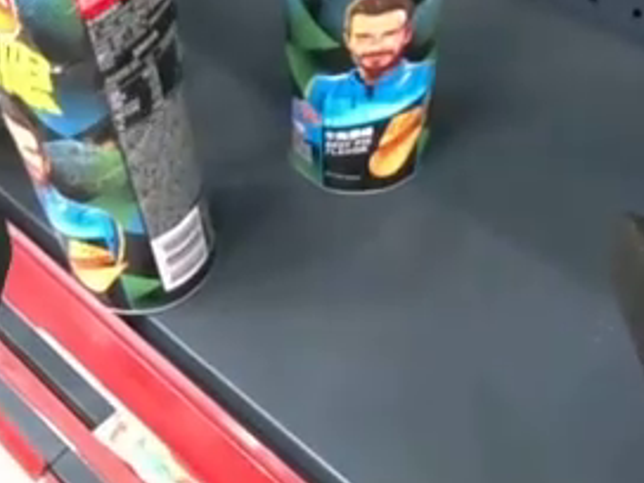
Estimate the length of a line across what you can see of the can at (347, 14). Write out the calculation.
Actual size: about 5.4 cm
Edge pixels: (287, 14), (436, 14)
Size in pixels = 436 - 287 = 149 px
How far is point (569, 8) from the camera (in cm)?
41.9
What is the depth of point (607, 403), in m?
0.28
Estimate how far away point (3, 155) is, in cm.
37.3
